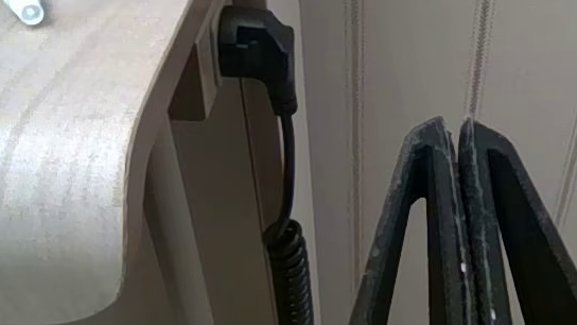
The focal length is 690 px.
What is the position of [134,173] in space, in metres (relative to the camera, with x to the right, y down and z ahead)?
(-0.050, 0.003, 0.239)

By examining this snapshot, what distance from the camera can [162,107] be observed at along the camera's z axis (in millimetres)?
267

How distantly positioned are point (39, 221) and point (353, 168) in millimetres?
583

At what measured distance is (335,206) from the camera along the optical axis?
0.840m

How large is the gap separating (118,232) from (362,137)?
552mm

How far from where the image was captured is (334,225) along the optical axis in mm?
863

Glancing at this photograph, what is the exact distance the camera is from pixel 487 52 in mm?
682

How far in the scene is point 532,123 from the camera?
2.417ft

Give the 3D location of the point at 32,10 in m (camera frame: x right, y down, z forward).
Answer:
(-0.103, -0.063, 0.300)

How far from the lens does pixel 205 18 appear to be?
12.92 inches

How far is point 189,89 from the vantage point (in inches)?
12.84

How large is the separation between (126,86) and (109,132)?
0.084 feet

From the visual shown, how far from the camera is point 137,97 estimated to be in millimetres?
254

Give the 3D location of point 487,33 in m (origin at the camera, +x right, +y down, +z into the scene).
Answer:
(0.200, -0.132, 0.669)

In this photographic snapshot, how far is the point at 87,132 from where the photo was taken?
0.795 ft
